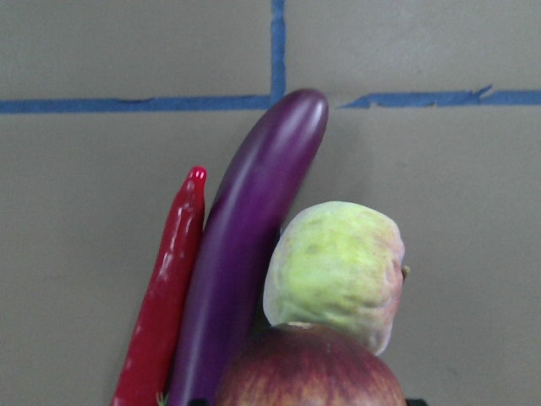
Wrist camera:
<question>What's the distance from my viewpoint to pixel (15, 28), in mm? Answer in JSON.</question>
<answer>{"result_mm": 280}</answer>
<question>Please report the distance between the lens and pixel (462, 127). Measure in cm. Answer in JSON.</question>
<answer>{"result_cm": 25.0}</answer>
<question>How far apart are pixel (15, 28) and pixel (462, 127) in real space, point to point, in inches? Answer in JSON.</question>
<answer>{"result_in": 12.5}</answer>
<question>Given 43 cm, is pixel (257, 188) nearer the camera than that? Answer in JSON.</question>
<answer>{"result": true}</answer>
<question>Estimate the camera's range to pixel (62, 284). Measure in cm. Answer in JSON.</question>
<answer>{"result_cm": 25.5}</answer>
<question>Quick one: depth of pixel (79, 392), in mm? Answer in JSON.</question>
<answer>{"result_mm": 246}</answer>
